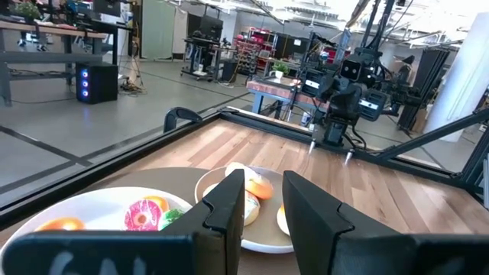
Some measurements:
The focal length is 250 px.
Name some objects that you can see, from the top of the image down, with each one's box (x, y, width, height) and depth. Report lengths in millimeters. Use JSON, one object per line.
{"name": "wooden workbench", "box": [0, 21, 106, 18], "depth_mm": 3053}
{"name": "red storage rack", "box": [235, 27, 43, 43], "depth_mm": 5396}
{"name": "red storage rack", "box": [233, 38, 28, 37], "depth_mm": 5642}
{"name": "black computer tower", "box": [222, 60, 16, 22], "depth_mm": 5823}
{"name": "black computer tower", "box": [76, 63, 42, 41], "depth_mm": 3508}
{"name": "green potted plant", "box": [272, 63, 18, 16], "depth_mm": 2725}
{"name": "wooden workbench", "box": [247, 77, 81, 36], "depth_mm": 1975}
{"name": "orange toy food", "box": [225, 163, 49, 36], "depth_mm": 363}
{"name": "beige plate", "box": [194, 167, 99, 87], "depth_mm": 330}
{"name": "white plate", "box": [0, 187, 192, 77], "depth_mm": 322}
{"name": "orange toy food", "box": [143, 196, 27, 16], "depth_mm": 315}
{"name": "pink toy donut", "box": [125, 199, 38, 32], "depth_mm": 292}
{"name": "orange toy food", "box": [35, 218, 50, 13], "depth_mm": 271}

